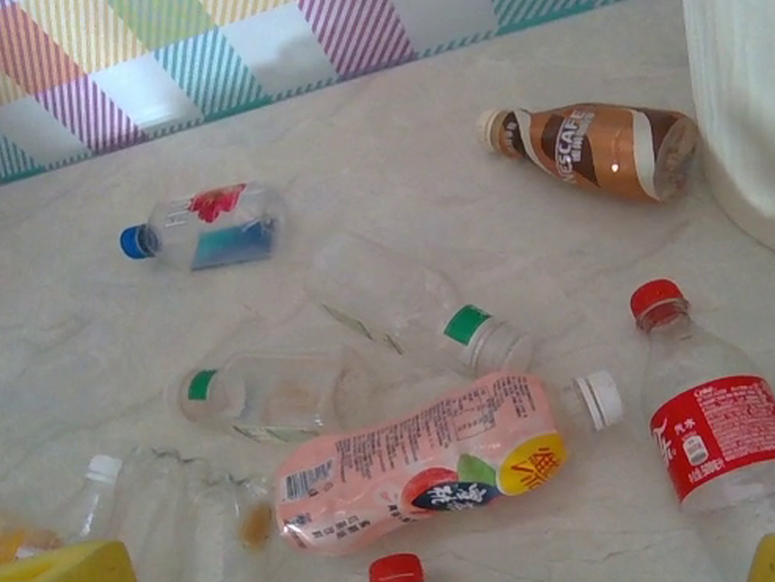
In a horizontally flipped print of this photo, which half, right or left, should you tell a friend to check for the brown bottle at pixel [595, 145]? left
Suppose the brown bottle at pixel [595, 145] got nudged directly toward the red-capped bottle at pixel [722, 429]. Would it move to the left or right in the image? right
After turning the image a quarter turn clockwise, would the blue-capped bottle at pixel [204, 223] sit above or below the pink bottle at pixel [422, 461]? above
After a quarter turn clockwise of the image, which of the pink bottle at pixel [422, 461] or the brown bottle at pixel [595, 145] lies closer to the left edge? the pink bottle
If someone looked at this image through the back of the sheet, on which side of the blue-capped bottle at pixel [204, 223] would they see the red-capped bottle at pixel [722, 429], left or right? left
